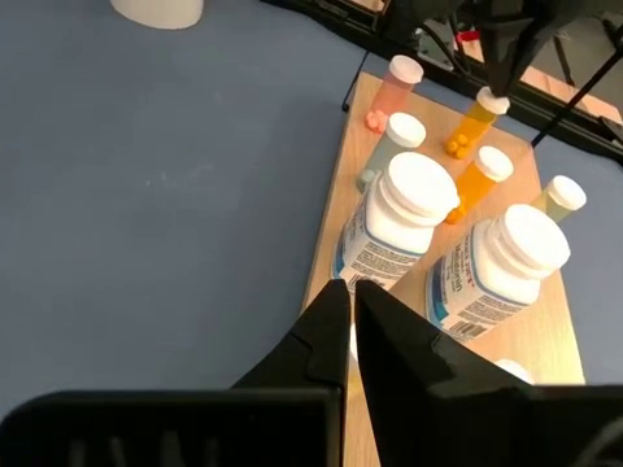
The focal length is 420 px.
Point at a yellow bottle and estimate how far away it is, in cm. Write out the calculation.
Location: (491, 105)
Edges: (456, 157), (495, 98)
Size in pixels = sqrt((495 - 456)**2 + (157 - 98)**2) = 71 px
True size ~ 5.9 cm
Depth = focal length * true size / size in pixels = 420 * 5.9 / 71 = 34.9 cm
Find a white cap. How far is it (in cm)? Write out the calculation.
Location: (406, 130)
Edges: (388, 121), (423, 139)
Size in pixels = sqrt((423 - 388)**2 + (139 - 121)**2) = 39 px
True size ~ 2.5 cm
Depth = focal length * true size / size in pixels = 420 * 2.5 / 39 = 26.9 cm
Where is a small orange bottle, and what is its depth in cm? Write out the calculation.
Location: (404, 75)
Edges: (375, 132), (411, 58)
Size in pixels = sqrt((411 - 375)**2 + (132 - 58)**2) = 82 px
True size ~ 6.3 cm
Depth = focal length * true size / size in pixels = 420 * 6.3 / 82 = 32.3 cm
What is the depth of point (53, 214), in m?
0.275
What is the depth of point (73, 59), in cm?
36.3
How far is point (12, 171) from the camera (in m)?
0.284
